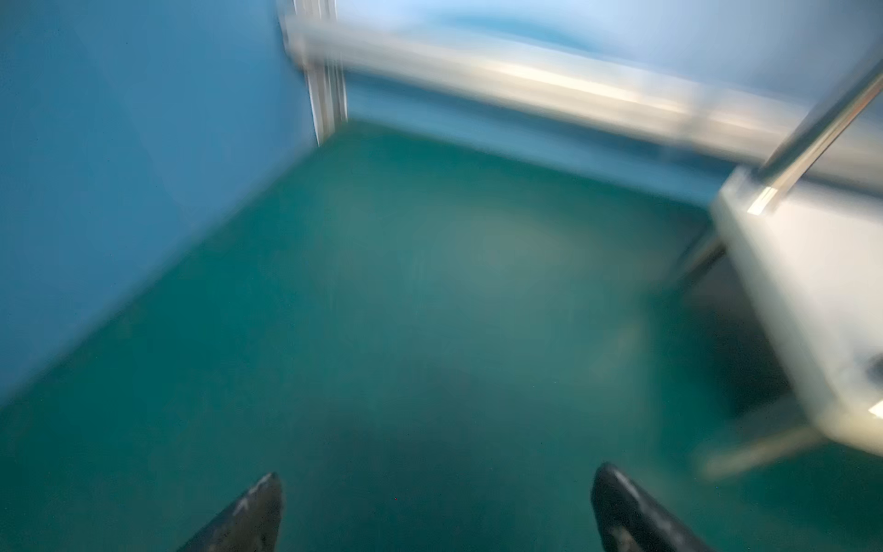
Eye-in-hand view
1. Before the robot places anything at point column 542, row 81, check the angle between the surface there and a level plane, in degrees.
72
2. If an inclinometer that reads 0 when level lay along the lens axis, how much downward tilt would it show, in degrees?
45
